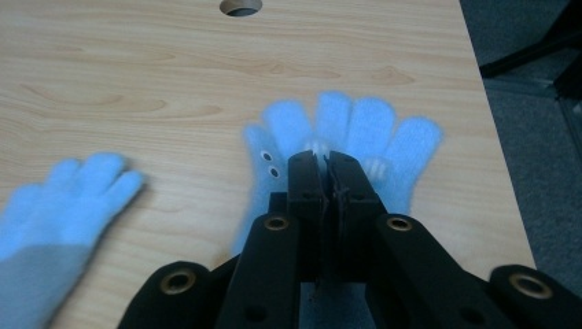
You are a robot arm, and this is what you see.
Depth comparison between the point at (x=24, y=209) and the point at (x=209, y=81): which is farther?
the point at (x=209, y=81)

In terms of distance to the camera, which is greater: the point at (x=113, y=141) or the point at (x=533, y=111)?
the point at (x=533, y=111)

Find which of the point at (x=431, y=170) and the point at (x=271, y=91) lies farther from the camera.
the point at (x=271, y=91)

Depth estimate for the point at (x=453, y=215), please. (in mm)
about 197 millimetres

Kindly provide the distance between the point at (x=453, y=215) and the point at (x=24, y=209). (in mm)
about 280 millimetres

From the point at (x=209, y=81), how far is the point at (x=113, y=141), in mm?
about 95 millimetres

